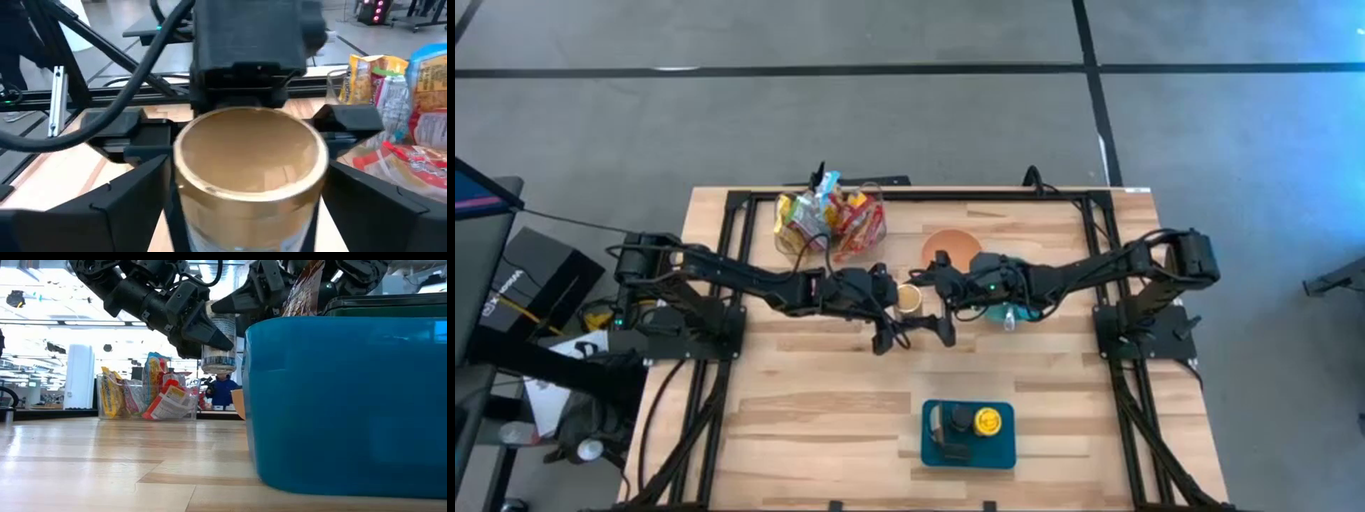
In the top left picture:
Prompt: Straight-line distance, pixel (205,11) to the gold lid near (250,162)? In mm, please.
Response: 66

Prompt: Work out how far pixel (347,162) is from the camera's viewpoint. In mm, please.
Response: 350

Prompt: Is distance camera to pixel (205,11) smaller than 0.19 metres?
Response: yep

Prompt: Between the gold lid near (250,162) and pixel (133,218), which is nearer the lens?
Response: pixel (133,218)

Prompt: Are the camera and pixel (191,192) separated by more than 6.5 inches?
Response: nope

